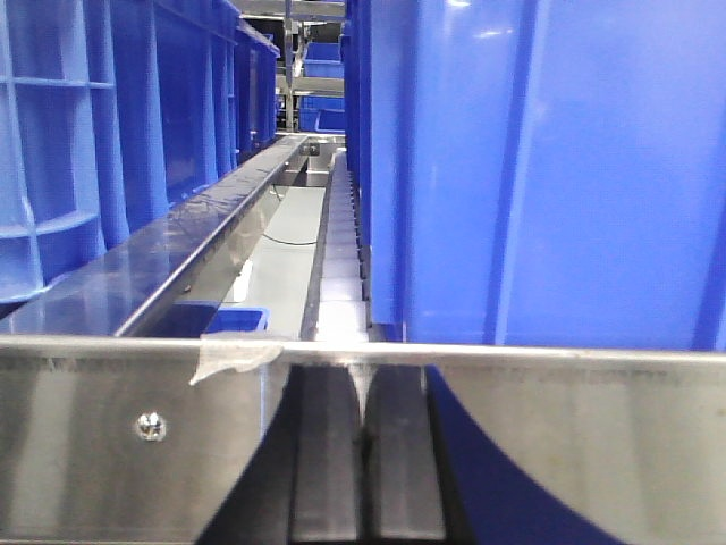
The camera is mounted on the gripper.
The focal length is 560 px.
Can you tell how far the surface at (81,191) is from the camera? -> 25.4 centimeters
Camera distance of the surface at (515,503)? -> 6.9 centimeters
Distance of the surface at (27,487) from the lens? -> 17.4 centimeters
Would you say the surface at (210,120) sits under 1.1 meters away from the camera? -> Yes
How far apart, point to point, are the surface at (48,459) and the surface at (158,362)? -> 4.3 centimeters
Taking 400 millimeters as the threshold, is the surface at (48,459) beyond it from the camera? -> No
